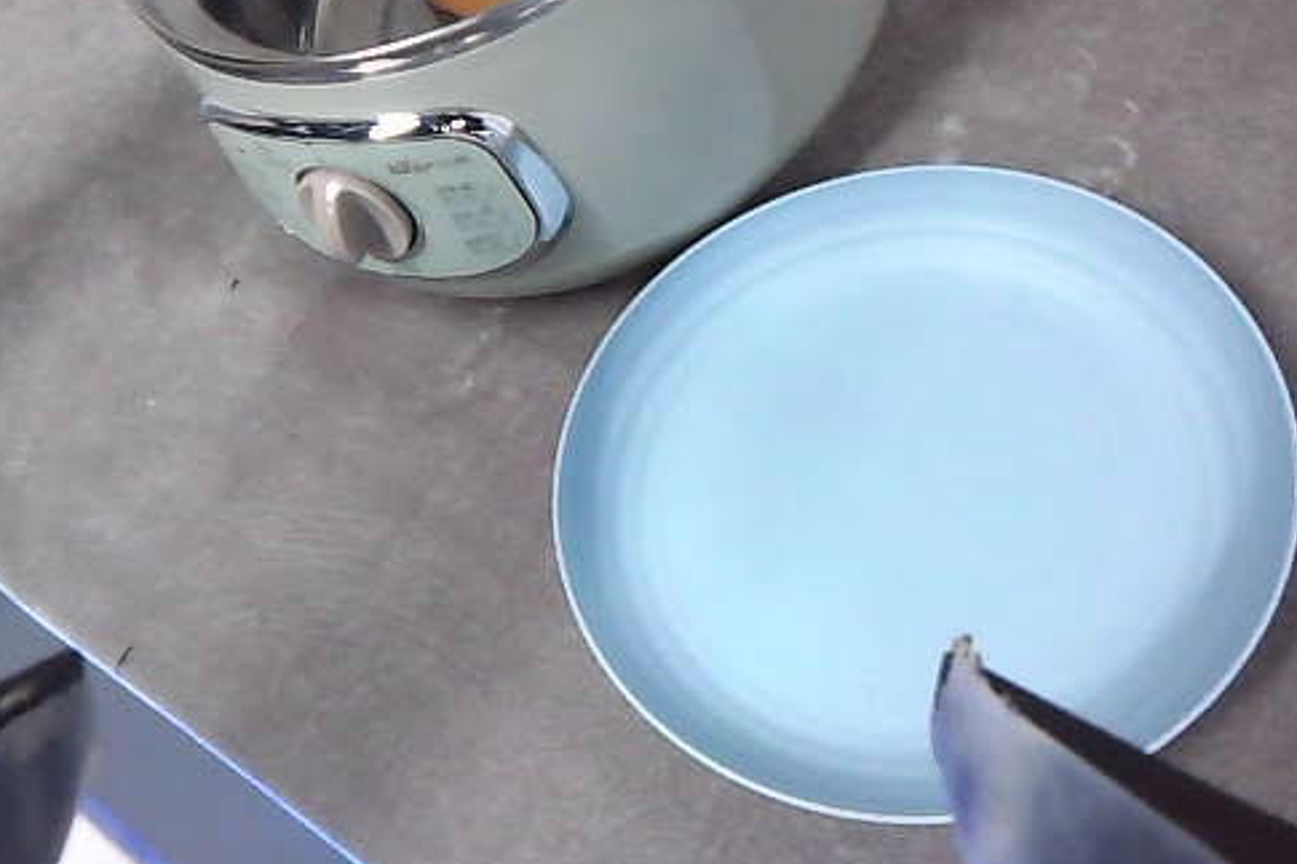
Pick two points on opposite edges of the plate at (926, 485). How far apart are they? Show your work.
True size ≈ 20.2 cm
Opposite edges: (570, 608), (1280, 368)
Size in the image = √((1280 - 570)² + (608 - 368)²) = 749 px
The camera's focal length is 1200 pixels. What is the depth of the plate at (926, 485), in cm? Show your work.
Depth = focal length × true size / size in the image = 1200 × 20.2 / 749 = 32.4 cm
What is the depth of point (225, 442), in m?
0.47
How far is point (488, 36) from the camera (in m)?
0.32
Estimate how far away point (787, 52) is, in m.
0.36
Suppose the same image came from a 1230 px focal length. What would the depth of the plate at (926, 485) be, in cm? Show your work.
Depth = focal length × true size / size in the image = 1230 × 20.2 / 749 = 33.2 cm
